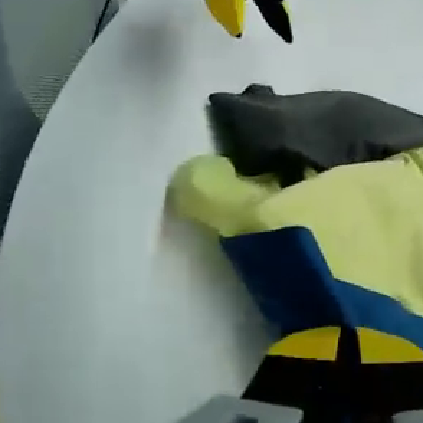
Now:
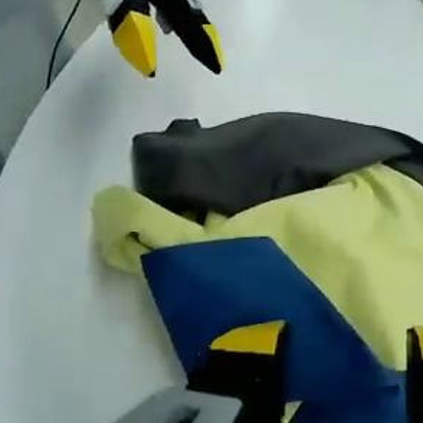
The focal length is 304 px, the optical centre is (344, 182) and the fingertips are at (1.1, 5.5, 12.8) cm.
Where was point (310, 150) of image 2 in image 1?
[374, 127]
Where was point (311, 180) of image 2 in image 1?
[375, 153]
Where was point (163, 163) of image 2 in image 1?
[255, 122]
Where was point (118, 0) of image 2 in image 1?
out of view
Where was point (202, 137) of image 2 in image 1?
[283, 104]
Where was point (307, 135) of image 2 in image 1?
[370, 115]
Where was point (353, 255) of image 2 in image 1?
[412, 218]
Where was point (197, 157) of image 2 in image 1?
[290, 122]
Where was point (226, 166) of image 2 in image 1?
[313, 132]
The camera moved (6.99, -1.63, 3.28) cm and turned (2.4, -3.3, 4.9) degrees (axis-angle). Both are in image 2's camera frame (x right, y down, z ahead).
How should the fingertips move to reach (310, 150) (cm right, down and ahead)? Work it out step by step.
In image 1: (374, 127)
Lens distortion: small
Corrected for the turn = (374, 127) rotated by (-2.4, 3.3, -4.9) degrees = (387, 137)
Disparity in x = 387 - 310 = 77 px
Pixels from centre = 387 - 344 = 43 px
Depth = (focal length * move right - pixels from centre * move ahead) / disparity = (304 * 6.99 - 43 * 3.28) / 77 = (2124.96 - 141.04) / 77 = 1983.92 / 77 = 25.8 cm
Right of the camera = (x - centre x) * depth / focal length = (310 - 344) * 25.8 / 304 = -2.9 cm
Down from the camera = (y - centre y) * depth / focal length = (150 - 182) * 25.8 / 304 = -2.7 cm
Offset = (right, down, depth) - fingertips = (-2.9, -2.7, 25.8) - (1.1, 5.5, 12.8) = (-4.0, -8.2, 13.0) cm
Is that point where the fingertips would close? no
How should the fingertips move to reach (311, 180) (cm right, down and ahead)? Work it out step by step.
In image 1: (375, 153)
Lens distortion: small
Corrected for the turn = (375, 153) rotated by (-2.4, 3.3, -4.9) degrees = (391, 162)
Disparity in x = 391 - 311 = 80 px
Pixels from centre = 391 - 344 = 47 px
Depth = (focal length * move right - pixels from centre * move ahead) / disparity = (304 * 6.99 - 47 * 3.28) / 80 = (2124.96 - 154.16) / 80 = 1970.8 / 80 = 24.6 cm
Right of the camera = (x - centre x) * depth / focal length = (311 - 344) * 24.6 / 304 = -2.7 cm
Down from the camera = (y - centre y) * depth / focal length = (180 - 182) * 24.6 / 304 = -0.2 cm
Offset = (right, down, depth) - fingertips = (-2.7, -0.2, 24.6) - (1.1, 5.5, 12.8) = (-3.8, -5.7, 11.8) cm
Is that point where the fingertips would close? no
